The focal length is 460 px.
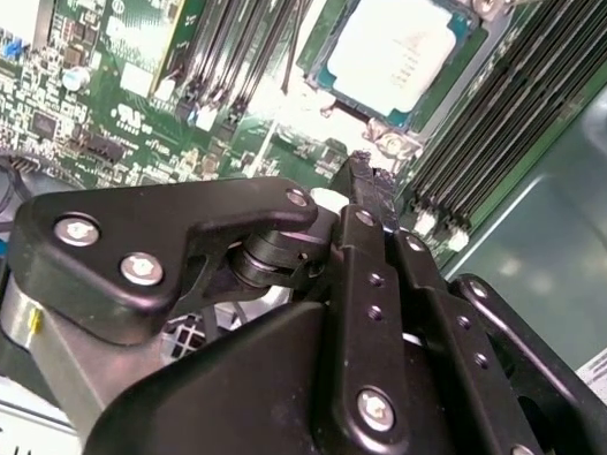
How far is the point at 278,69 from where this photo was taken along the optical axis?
203 millimetres

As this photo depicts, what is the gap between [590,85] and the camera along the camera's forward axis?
192 millimetres

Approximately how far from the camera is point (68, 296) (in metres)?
0.07

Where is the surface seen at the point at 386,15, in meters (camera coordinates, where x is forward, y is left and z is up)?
(0.180, -0.033, 0.085)

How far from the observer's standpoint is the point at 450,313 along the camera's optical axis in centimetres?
9.3

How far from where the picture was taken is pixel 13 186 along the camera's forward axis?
0.804 ft

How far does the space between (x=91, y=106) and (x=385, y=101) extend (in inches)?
5.53

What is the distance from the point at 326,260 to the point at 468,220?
0.14 metres

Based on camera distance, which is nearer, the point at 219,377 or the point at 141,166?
the point at 219,377

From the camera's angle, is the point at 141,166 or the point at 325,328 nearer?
the point at 325,328

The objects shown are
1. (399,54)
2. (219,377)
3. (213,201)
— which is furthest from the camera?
(399,54)

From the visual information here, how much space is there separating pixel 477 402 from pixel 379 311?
0.02 meters

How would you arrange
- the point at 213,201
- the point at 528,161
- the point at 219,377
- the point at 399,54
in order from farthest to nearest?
the point at 528,161
the point at 399,54
the point at 213,201
the point at 219,377

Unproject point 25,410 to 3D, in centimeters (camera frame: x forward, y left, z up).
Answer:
(23.1, 13.7, -9.0)

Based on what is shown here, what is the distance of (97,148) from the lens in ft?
0.77

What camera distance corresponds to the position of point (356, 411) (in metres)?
0.06

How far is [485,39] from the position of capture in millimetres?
187

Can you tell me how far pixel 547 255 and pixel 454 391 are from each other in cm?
13.4

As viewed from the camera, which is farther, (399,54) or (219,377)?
(399,54)

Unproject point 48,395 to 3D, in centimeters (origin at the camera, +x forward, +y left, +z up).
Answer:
(7.9, 4.3, -2.9)

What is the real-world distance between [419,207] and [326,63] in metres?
0.08

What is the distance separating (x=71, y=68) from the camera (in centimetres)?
21.2
